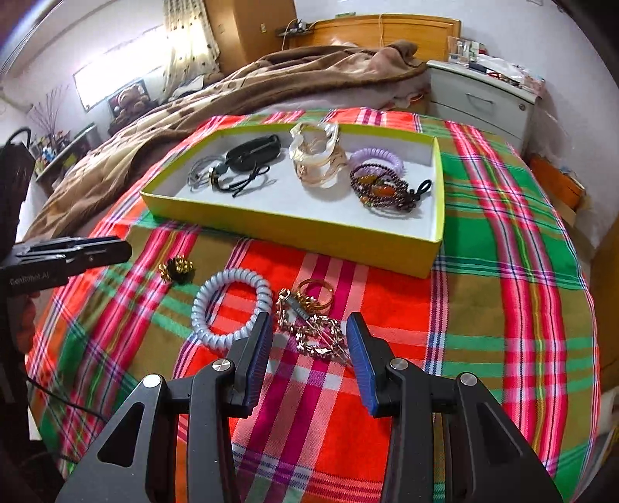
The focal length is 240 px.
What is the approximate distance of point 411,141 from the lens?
199 millimetres

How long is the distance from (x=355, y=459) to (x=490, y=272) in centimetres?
14.0

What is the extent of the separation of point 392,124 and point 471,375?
1.047ft

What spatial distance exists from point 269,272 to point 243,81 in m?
1.114

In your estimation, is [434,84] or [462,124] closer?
[462,124]

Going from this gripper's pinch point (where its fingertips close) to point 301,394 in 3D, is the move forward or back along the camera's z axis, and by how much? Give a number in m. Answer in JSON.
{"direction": "back", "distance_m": 0.024}

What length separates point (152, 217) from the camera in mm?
219

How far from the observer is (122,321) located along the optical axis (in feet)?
0.474

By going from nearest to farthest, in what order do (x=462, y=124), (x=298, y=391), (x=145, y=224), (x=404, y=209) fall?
1. (x=298, y=391)
2. (x=404, y=209)
3. (x=145, y=224)
4. (x=462, y=124)

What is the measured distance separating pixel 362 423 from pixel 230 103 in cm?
66.2

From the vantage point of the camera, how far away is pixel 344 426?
3.64 inches

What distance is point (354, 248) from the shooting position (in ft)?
0.448

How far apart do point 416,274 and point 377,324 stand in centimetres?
4.0

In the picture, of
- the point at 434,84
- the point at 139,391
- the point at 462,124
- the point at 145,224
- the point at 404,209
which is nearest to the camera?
the point at 139,391

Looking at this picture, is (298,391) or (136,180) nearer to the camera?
(298,391)

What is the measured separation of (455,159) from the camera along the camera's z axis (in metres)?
0.216

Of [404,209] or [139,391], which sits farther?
[404,209]

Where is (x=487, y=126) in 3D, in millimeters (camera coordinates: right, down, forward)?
(595, -441, 524)

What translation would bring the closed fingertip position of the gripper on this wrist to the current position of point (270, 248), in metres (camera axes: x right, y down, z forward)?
(-0.027, -0.045, 0.036)

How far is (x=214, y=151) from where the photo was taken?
28.6 cm

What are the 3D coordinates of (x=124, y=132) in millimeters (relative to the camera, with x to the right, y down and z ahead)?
(-1115, -777, 964)

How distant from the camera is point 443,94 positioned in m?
0.581

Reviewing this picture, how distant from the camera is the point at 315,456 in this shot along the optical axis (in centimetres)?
8.4

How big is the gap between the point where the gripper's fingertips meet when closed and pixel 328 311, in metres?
0.013

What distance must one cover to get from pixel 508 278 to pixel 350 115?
30.4 cm

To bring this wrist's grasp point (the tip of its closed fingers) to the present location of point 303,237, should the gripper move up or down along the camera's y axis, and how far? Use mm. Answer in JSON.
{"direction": "up", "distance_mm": 50}

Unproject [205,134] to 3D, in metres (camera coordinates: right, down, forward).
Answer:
(-0.190, -0.233, 0.367)
